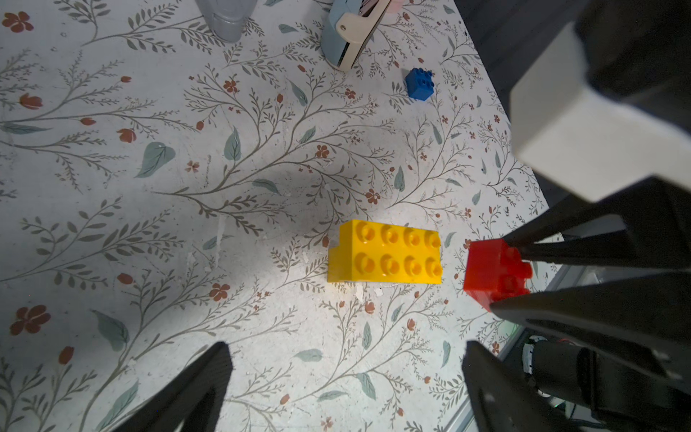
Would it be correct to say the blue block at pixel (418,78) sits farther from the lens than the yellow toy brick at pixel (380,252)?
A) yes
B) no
A)
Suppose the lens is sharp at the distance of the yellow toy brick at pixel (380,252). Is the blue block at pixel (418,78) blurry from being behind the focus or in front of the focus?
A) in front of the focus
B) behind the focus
B)
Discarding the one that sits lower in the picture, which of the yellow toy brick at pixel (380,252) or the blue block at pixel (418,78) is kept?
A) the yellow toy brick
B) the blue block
B)
